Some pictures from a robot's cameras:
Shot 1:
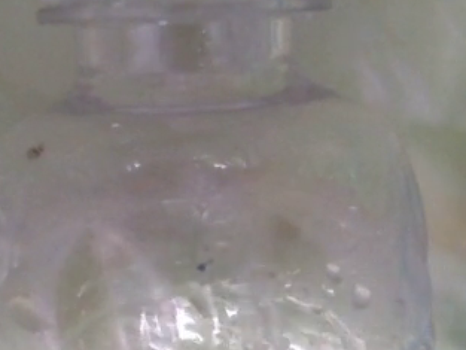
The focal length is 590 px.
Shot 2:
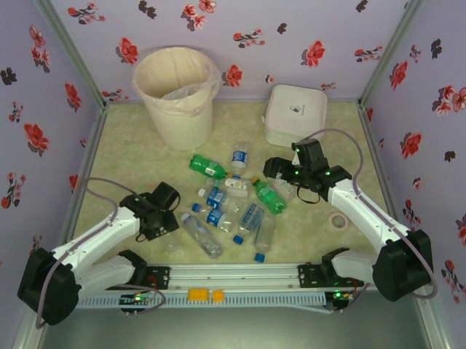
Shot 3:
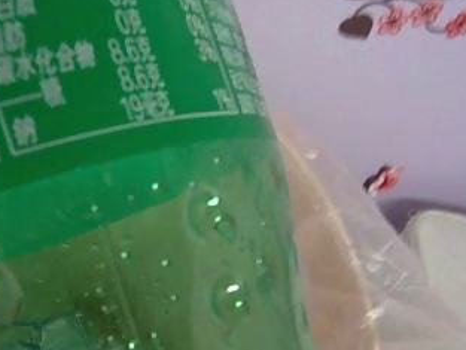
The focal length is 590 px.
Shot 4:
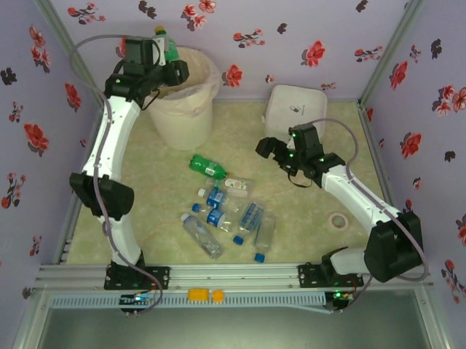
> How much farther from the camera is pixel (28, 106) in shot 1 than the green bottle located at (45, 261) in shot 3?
57 millimetres
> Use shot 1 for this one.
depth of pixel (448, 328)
~131 millimetres
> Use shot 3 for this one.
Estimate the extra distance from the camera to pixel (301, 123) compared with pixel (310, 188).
~232 millimetres
